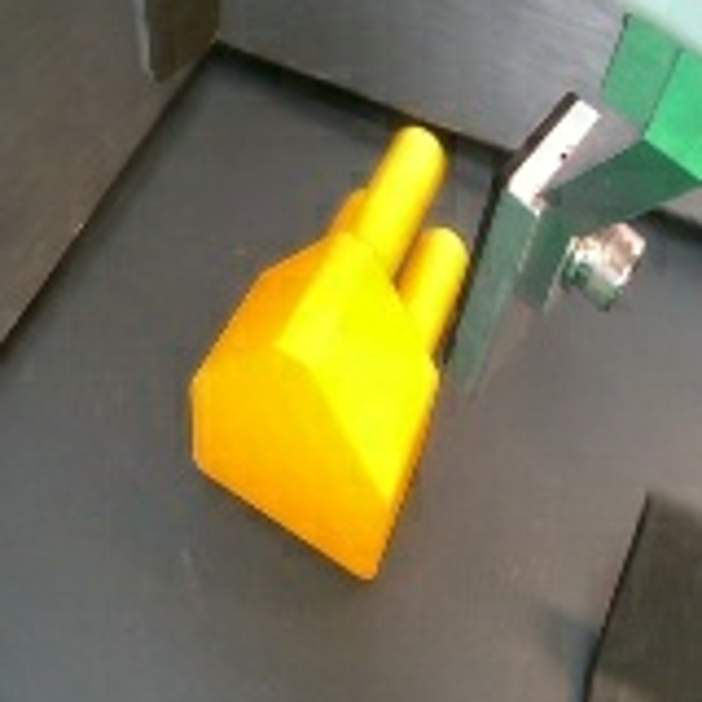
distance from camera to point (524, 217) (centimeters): 11.4
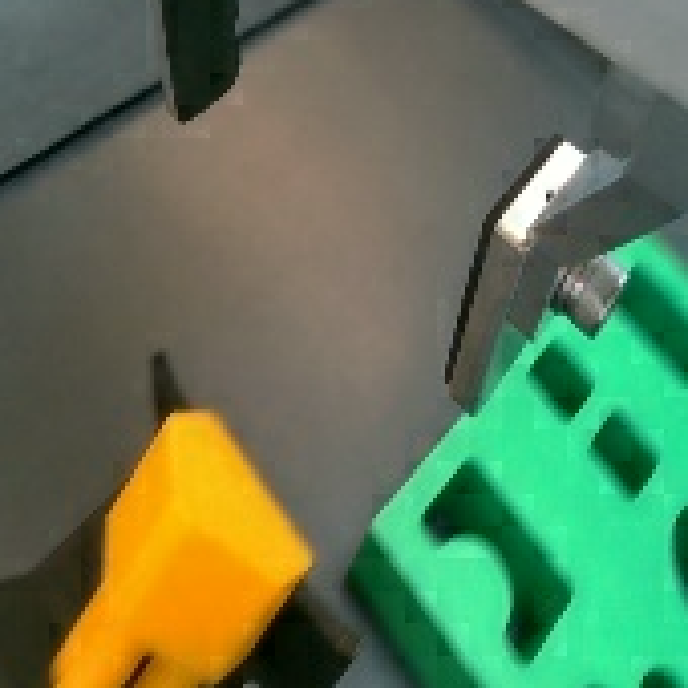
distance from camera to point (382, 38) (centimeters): 49.3
